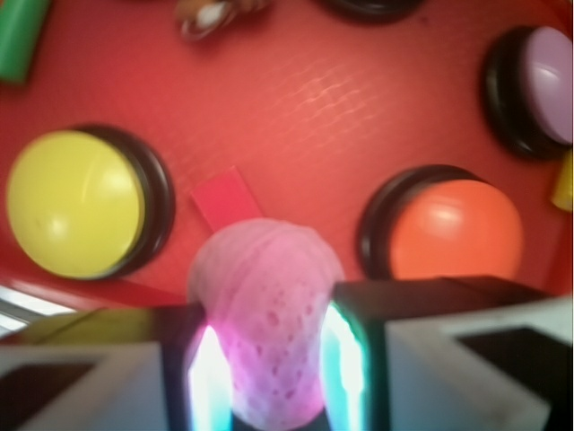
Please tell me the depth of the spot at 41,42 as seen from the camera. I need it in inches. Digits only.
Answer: 6.1
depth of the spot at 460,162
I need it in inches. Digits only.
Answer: 6.9
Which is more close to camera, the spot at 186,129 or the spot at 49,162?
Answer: spot at 49,162
